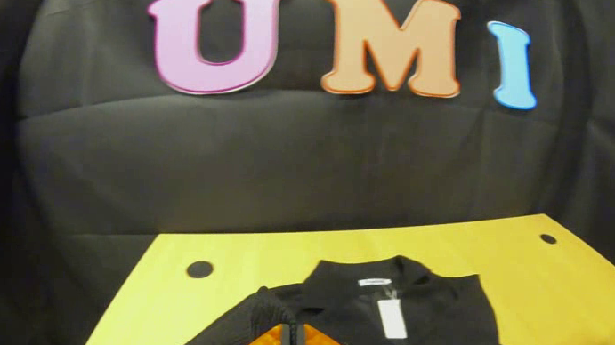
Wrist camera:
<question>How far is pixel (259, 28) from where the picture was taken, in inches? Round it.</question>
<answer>Its depth is about 19 in.</answer>
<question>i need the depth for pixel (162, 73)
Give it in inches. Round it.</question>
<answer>About 20 in from the camera.</answer>
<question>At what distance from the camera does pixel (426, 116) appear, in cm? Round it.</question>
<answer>The depth is 57 cm.</answer>
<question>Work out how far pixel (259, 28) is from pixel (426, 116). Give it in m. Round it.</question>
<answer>About 0.40 m.</answer>
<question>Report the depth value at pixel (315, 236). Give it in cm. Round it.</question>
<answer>Maybe 58 cm.</answer>
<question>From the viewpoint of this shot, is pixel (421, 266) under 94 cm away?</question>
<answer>yes</answer>
